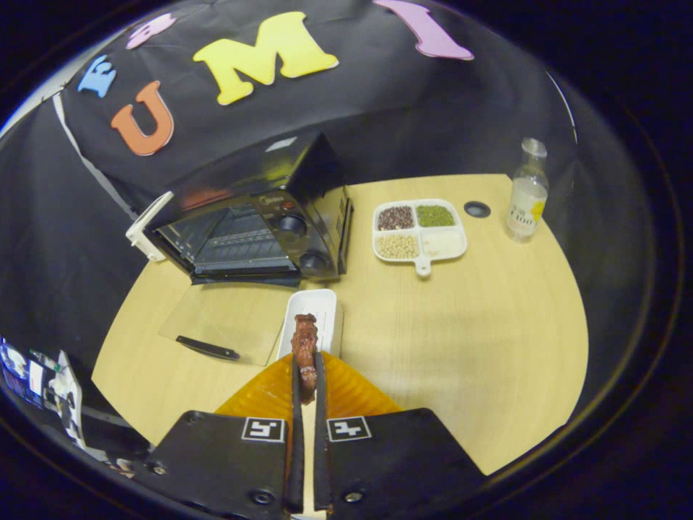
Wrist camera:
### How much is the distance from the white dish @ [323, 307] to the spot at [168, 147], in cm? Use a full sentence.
The spot at [168, 147] lies at a distance from the white dish @ [323, 307] of about 78.3 cm.

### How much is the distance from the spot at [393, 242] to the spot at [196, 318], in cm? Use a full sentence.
The spot at [196, 318] lies at a distance from the spot at [393, 242] of about 41.1 cm.

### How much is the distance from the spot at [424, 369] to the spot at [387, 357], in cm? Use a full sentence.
The spot at [387, 357] lies at a distance from the spot at [424, 369] of about 5.3 cm.

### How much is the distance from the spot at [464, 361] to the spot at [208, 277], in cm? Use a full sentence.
The spot at [208, 277] lies at a distance from the spot at [464, 361] of about 47.8 cm.

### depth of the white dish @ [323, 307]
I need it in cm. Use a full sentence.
The white dish @ [323, 307] lies at roughly 32.0 cm from the camera.

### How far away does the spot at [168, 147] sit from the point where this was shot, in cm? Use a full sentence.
The estimated depth of the spot at [168, 147] from the camera is 51.7 cm.

